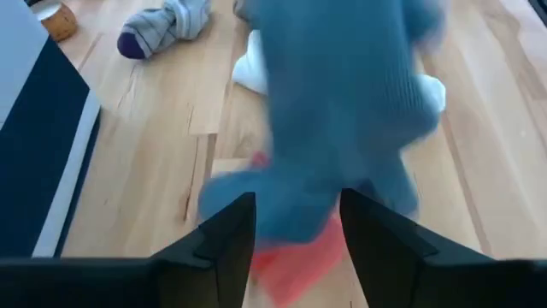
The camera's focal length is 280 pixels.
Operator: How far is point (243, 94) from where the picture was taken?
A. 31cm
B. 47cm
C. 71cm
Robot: A.
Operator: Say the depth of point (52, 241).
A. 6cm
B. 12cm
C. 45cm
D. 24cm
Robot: D.
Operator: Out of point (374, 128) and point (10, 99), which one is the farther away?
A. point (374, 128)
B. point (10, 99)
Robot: B.
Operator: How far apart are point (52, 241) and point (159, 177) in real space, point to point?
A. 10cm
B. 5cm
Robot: A.
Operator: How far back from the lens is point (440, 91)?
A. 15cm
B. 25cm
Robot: B.
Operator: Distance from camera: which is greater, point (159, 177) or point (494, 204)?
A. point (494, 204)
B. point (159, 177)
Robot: B.
